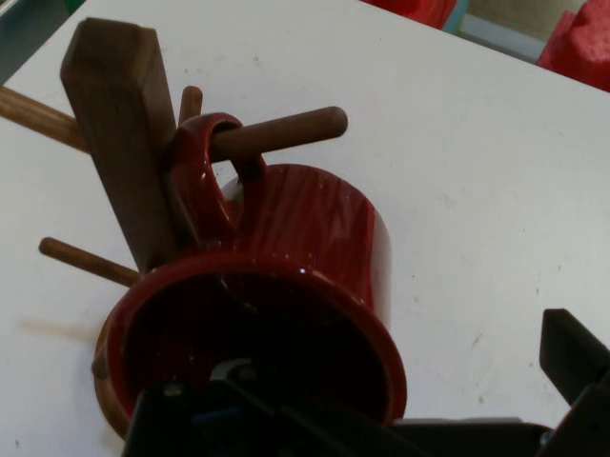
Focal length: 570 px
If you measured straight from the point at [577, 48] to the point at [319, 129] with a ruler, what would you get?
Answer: The distance is about 63.6 cm.
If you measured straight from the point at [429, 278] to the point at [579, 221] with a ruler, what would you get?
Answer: The distance is about 15.6 cm.
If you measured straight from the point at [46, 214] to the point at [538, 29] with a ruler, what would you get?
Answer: The distance is about 123.0 cm.
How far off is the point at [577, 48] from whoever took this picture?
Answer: 69.3 cm, roughly.
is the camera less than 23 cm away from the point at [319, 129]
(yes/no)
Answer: yes
